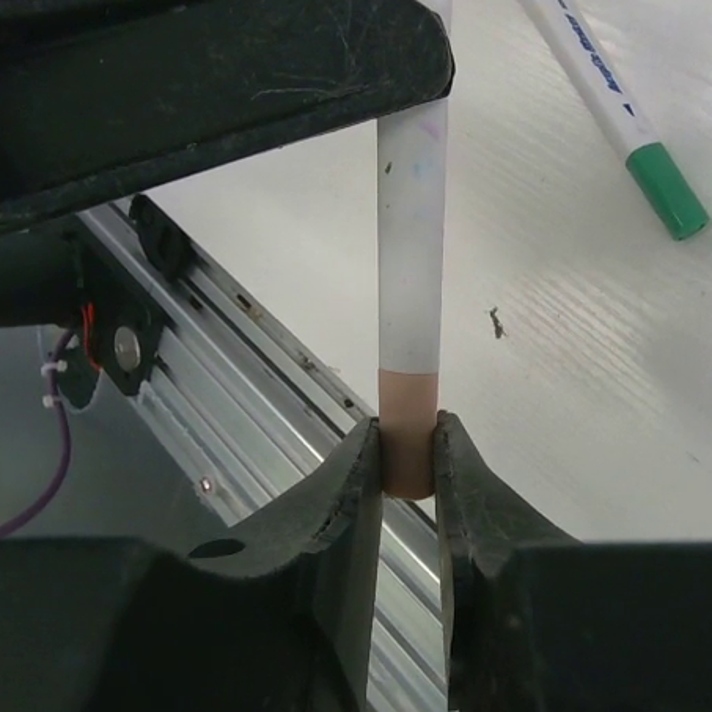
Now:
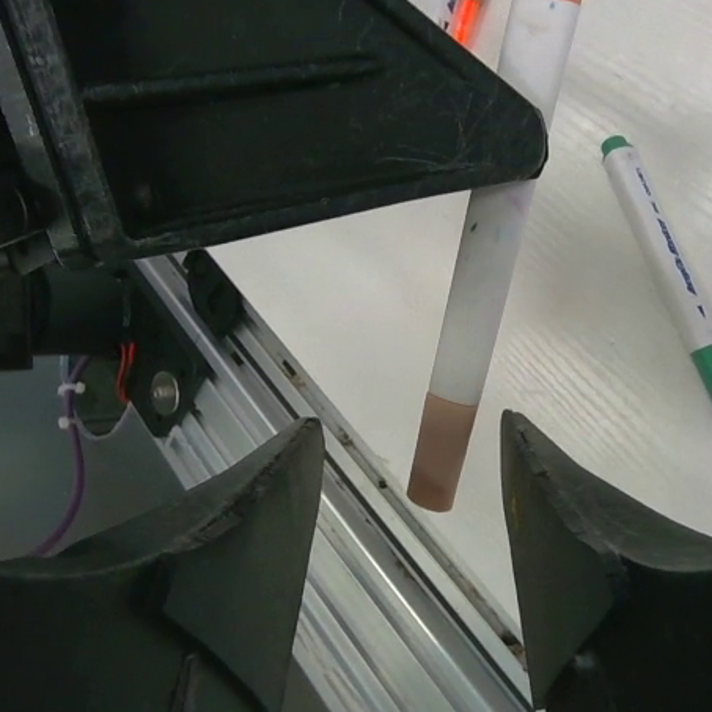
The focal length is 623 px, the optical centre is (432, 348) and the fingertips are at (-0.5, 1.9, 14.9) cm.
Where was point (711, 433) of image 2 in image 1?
[663, 254]
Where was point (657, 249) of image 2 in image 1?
[570, 49]
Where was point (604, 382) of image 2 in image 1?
[546, 235]
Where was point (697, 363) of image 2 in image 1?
[633, 172]
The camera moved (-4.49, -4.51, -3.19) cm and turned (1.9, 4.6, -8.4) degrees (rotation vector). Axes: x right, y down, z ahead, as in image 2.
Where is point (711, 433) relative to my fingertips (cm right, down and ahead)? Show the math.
Match in image 1: (663, 254)
Lens distortion: small
Without the rotation = (663, 254) rotated by (-1.9, -4.6, 8.4) degrees = (616, 307)
Disparity in y = 307 - 433 = -126 px
Pixels from centre = 307 - 348 = -41 px
Depth = (focal length * move down - pixels from centre * move ahead) / disparity = (623 * (-4.51) - (-41) * (-3.19)) / (-126) = (-2809.73 - 130.79) / (-126) = -2940.52 / (-126) = 23.3 cm
Right of the camera = (x - centre x) * depth / focal length = (711 - 432) * 23.3 / 623 = 10.4 cm
Down from the camera = (y - centre y) * depth / focal length = (433 - 348) * 23.3 / 623 = 3.2 cm
Offset = (right, down, depth) - fingertips = (10.4, 3.2, 23.3) - (-0.5, 1.9, 14.9) = (10.9, 1.3, 8.4) cm
Between the fingers? no
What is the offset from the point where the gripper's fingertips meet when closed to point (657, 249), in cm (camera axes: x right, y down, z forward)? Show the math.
Match in image 1: (570, 49)
Lens distortion: small
Without the rotation = (570, 49) rotated by (-1.9, -4.6, 8.4) degrees = (556, 98)
Disparity in y = 98 - 249 = -151 px
Pixels from centre = 98 - 348 = -250 px
Depth = (focal length * move down - pixels from centre * move ahead) / disparity = (623 * (-4.51) - (-250) * (-3.19)) / (-151) = (-2809.73 - 797.5) / (-151) = -3607.23 / (-151) = 23.9 cm
Right of the camera = (x - centre x) * depth / focal length = (657 - 432) * 23.9 / 623 = 8.6 cm
Down from the camera = (y - centre y) * depth / focal length = (249 - 348) * 23.9 / 623 = -3.8 cm
Offset = (right, down, depth) - fingertips = (8.6, -3.8, 23.9) - (-0.5, 1.9, 14.9) = (9.1, -5.7, 9.0) cm
Between the fingers? no
